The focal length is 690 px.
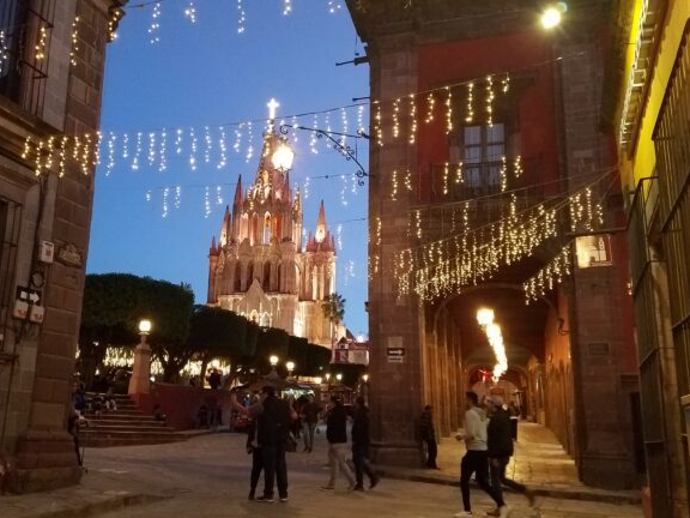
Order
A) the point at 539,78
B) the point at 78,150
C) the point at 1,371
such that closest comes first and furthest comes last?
the point at 1,371, the point at 78,150, the point at 539,78

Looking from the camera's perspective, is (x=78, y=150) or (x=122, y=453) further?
(x=122, y=453)

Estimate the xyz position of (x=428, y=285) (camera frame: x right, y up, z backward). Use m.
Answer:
(1.99, -0.65, -16.67)

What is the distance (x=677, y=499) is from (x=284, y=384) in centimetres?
3223

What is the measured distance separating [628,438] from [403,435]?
4746 mm

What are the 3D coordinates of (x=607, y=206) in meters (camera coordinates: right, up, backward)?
(5.53, 1.10, -14.77)

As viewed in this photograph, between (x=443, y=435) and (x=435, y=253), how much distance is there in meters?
8.69

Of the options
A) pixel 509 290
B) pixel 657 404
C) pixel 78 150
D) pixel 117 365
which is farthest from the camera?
pixel 117 365

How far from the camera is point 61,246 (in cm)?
997

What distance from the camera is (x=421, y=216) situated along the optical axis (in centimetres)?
1647

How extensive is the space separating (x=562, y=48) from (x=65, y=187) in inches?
461

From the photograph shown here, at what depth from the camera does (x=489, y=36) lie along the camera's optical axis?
1722 centimetres

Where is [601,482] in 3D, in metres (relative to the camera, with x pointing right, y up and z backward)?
(4.98, -4.34, -13.61)

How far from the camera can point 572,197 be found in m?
14.4

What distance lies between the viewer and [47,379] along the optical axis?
9567 millimetres

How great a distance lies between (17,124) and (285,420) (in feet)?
18.3

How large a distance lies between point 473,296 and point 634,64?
1546 cm

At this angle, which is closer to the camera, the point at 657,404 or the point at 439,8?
the point at 657,404

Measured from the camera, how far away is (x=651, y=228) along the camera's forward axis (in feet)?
23.1

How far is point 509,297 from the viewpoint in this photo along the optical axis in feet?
71.9

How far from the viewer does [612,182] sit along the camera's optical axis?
47.7ft

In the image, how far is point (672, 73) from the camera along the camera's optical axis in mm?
5384

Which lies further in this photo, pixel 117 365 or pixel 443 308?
pixel 117 365
